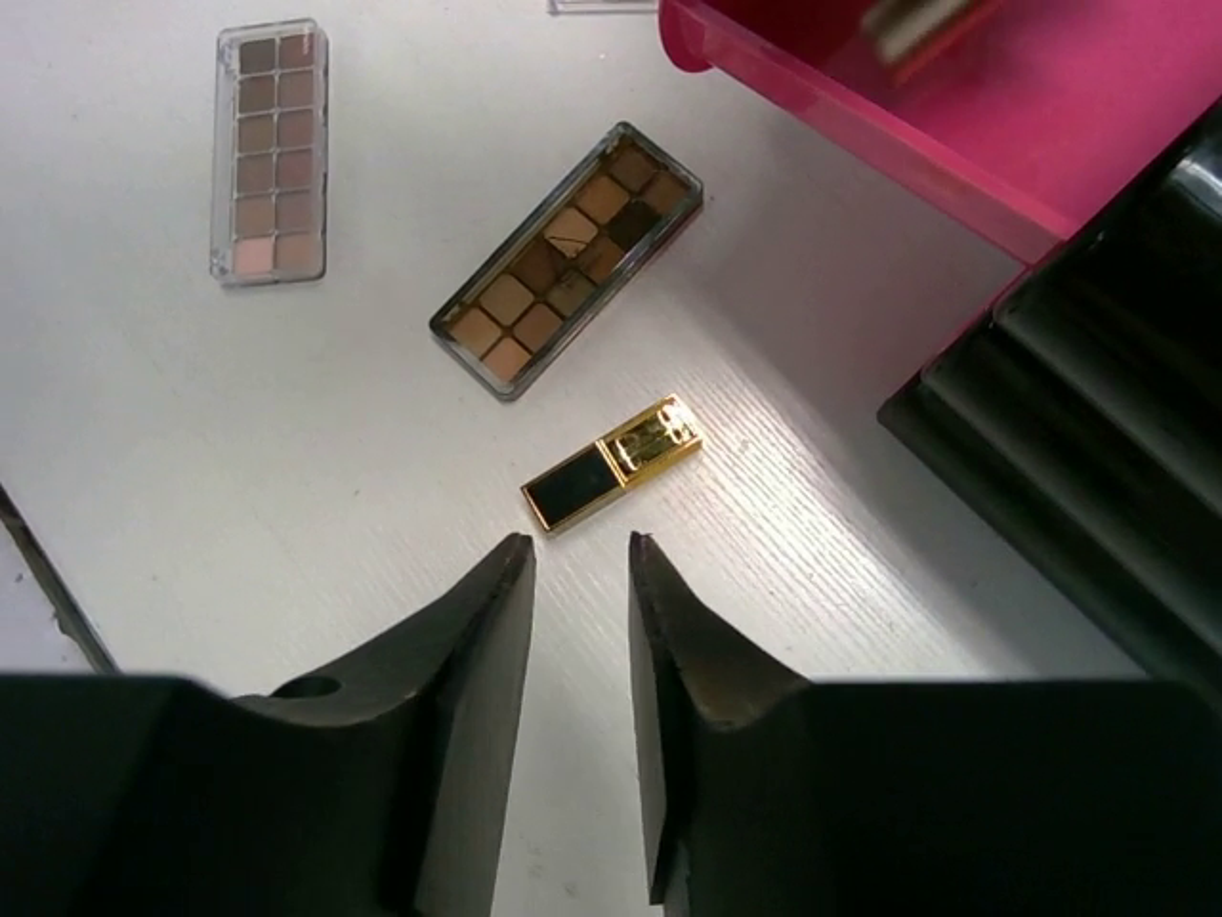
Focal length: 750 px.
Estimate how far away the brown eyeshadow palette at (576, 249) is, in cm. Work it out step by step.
Actual span ≈ 13.0 cm
Edges: (467, 365), (667, 155)
Span in pixels = √((667 − 467)² + (365 − 155)²) = 290 px
Depth = focal length × actual span ÷ span in pixels = 750 × 13.0 ÷ 290 = 33.6 cm
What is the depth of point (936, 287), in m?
0.319
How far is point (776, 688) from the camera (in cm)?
7.7
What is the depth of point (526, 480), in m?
0.326
